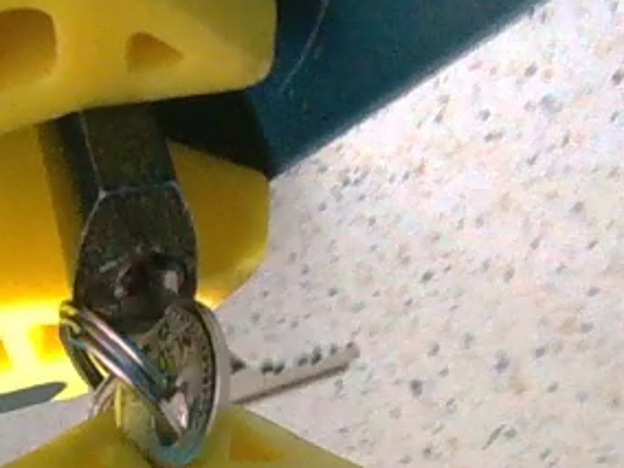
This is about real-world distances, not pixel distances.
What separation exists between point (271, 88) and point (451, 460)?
15.4 centimetres

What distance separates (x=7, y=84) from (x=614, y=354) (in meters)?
0.159

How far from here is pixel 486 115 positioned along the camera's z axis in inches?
8.86

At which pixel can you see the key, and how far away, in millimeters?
[163, 376], 81 millimeters

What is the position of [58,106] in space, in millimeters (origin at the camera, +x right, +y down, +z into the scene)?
(-24, -12, 78)

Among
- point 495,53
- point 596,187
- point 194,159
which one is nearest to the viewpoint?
point 194,159

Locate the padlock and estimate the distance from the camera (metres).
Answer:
(126,223), 0.082 metres

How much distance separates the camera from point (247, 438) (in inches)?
3.36

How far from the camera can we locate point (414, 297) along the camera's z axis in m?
0.239

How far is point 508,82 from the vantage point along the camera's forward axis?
0.220 m

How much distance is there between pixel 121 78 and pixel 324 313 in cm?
19.0

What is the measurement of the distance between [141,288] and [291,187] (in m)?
0.196

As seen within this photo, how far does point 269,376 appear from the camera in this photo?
27.8 cm

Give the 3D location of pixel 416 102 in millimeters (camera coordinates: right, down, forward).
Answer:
(28, -36, 241)

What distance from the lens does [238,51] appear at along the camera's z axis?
3.29 inches

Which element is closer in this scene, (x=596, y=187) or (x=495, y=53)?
(x=596, y=187)

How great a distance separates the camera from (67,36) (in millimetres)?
72

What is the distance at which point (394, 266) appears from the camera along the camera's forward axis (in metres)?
0.244

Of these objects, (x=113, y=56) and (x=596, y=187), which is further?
(x=596, y=187)
